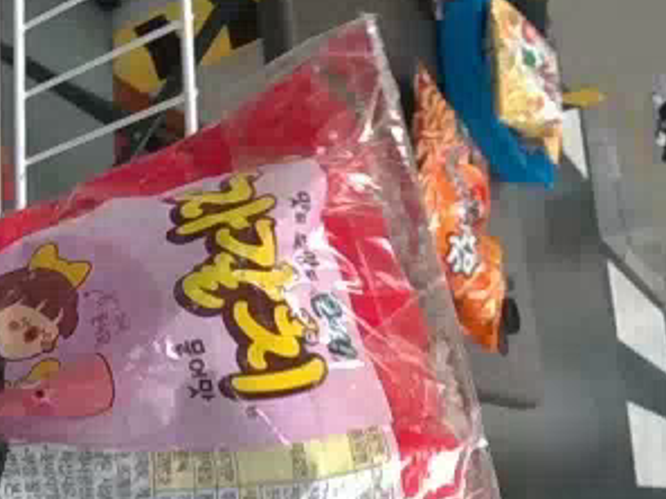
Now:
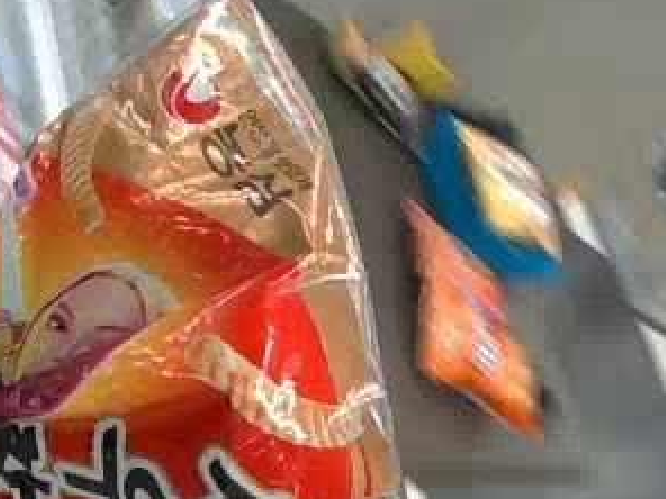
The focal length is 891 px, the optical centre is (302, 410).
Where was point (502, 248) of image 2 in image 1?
[504, 142]
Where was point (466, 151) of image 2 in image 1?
[492, 25]
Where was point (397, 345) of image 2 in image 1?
hidden
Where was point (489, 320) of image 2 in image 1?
[473, 218]
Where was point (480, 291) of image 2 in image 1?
[472, 184]
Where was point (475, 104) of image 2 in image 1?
out of view
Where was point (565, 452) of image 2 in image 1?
[518, 376]
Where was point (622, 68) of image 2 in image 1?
out of view
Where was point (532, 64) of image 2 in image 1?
out of view
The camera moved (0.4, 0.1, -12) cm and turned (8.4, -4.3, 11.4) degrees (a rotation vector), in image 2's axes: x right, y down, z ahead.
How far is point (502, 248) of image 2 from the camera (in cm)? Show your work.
Same point in image 1: (504, 142)
Lens distortion: small
With the camera's turn undone = (504, 142) rotated by (-8.4, 4.3, -11.4) degrees = (523, 235)
Disparity in x = 523 - 502 = 21 px
Pixels from centre = 523 - 302 = 221 px
Depth = (focal length * move right - pixels from centre * move ahead) / disparity = (891 * 0.4 - 221 * (-12)) / 21 = (356.4 - (-2652)) / 21 = 3008.4 / 21 = 143.3 cm
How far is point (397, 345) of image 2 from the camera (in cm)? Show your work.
Same point in image 1: hidden, so can't triangulate
Depth ≈ 114.6 cm
